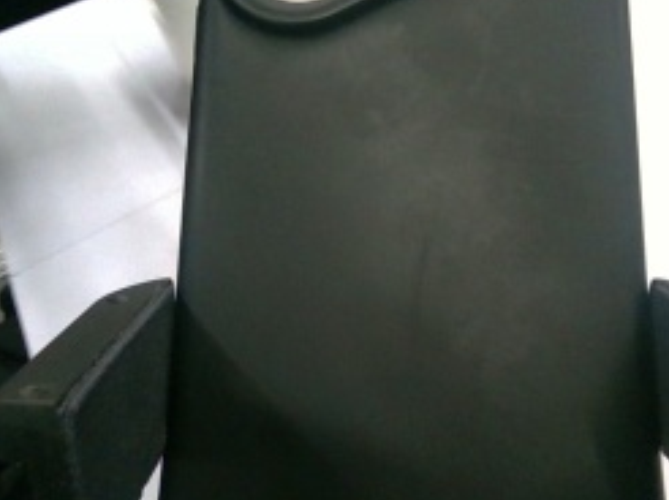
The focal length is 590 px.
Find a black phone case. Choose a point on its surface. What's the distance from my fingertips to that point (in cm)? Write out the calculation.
Where the fingertips would meet: at (399, 319), depth ≈ 11.2 cm
Black phone case: at (412, 455), depth ≈ 7.9 cm
Forward = object depth - fingertip depth = 7.9 - 11.2 = -3.3 cm
Right of the fingertips ≈ -0.1 cm
Down from the fingertips ≈ 1.6 cm
Total distance = sqrt(forward^2 + right^2 + down^2) = sqrt((-3.3)^2 + (-0.1)^2 + 1.6^2) = 3.7 cm
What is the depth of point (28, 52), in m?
0.42
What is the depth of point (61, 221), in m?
0.31
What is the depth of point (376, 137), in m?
0.09
